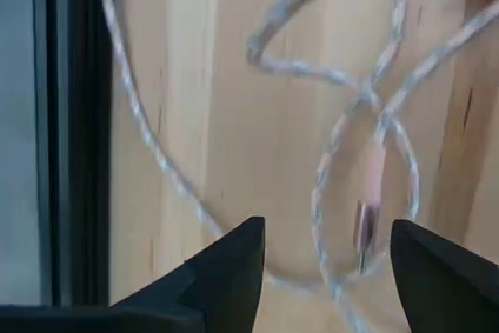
How far forward until the jaws are level with the USB plug @ (368, 217)? Use cm. No need to be exact. Just the number.
3
I'm aiming for the USB plug @ (368, 217): left or right from here?
right
